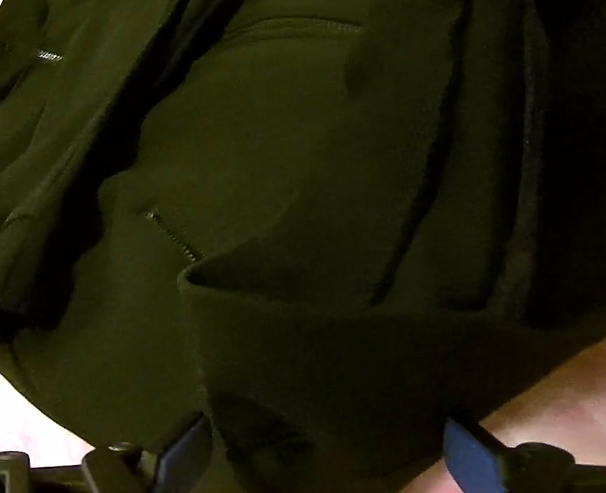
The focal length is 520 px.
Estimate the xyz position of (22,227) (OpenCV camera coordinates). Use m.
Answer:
(-0.163, -0.015, 0.273)

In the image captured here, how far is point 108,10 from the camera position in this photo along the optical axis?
388 mm

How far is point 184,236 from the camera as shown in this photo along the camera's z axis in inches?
10.69

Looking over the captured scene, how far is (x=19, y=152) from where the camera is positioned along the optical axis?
381mm

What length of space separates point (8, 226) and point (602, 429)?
323 mm

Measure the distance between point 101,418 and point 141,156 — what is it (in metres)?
0.159

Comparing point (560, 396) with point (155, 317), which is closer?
point (560, 396)

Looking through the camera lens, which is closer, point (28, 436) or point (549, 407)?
point (549, 407)

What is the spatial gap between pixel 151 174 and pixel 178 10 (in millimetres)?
126

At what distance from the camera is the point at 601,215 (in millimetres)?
177

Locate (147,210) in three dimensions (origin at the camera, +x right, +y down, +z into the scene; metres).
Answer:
(-0.089, -0.022, 0.291)

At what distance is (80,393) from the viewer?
0.259m

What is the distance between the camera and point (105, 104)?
1.005 feet

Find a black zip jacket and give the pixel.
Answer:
(308, 143)

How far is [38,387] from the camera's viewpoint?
0.272 meters

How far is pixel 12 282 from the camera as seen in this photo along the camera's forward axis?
0.266m

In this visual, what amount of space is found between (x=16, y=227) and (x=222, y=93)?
0.482ft

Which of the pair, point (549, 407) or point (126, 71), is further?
point (126, 71)
